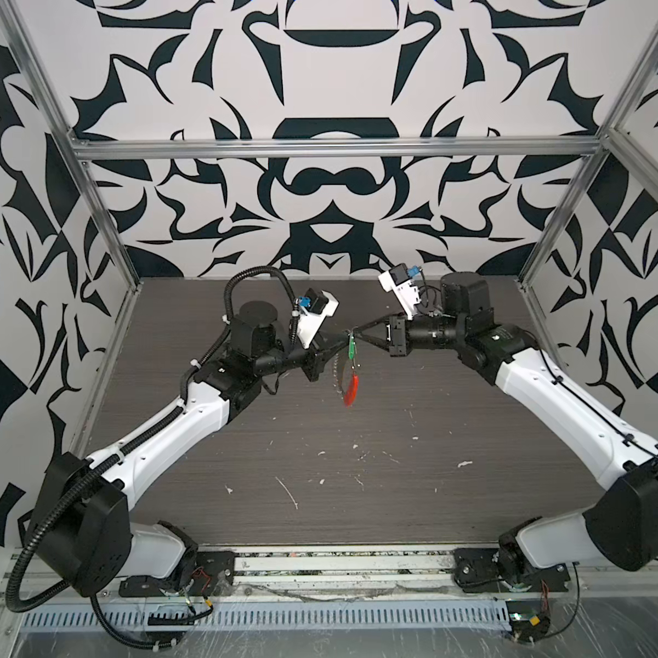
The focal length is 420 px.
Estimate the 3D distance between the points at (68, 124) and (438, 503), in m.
1.139
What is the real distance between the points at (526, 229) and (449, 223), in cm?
21.6
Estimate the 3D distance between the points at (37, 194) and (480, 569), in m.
1.133
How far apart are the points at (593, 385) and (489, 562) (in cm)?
51.0
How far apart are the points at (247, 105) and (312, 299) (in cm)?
52.8
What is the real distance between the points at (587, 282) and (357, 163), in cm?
63.5
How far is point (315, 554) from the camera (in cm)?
78.5
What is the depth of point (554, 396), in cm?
50.4
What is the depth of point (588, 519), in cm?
47.5
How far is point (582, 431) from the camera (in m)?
0.472
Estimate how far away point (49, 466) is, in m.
0.434
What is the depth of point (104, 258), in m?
1.143
